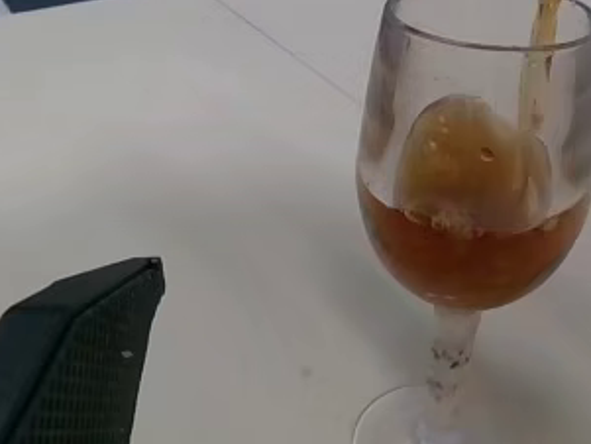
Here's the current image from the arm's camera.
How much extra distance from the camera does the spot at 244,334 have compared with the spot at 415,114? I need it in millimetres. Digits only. 133
